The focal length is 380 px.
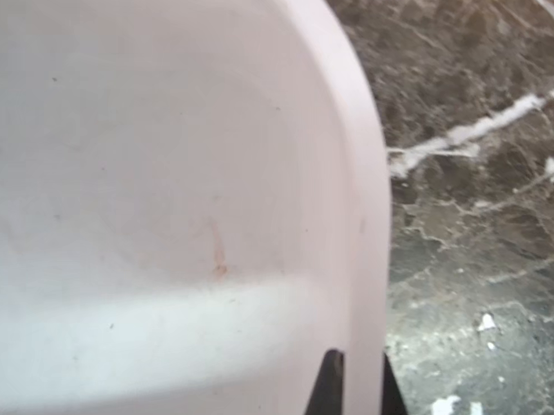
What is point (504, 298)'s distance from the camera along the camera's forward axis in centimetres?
13.8

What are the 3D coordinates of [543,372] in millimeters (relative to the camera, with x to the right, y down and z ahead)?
(109, 64, 144)

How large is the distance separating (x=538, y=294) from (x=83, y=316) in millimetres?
161

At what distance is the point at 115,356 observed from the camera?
5.62 inches

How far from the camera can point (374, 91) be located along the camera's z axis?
12.5 cm

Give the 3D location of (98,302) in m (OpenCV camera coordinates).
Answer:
(-0.054, 0.027, 0.139)

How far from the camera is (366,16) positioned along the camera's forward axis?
12.0cm

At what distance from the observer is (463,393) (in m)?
0.148

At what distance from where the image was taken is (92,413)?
0.485 ft

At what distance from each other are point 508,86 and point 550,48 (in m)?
0.021

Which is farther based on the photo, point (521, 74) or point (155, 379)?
point (155, 379)

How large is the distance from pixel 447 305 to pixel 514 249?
0.033 m

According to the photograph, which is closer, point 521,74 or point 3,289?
point 521,74

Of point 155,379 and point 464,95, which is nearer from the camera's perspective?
point 464,95

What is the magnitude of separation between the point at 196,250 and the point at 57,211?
4.2 centimetres

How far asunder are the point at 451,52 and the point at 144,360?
0.466 ft

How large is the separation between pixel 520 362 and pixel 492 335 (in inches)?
0.69

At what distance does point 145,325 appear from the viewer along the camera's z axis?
0.139 m

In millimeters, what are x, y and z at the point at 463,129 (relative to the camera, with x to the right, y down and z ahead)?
(68, -26, 125)

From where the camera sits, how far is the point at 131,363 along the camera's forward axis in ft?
0.468

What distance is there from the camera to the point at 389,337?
0.143m
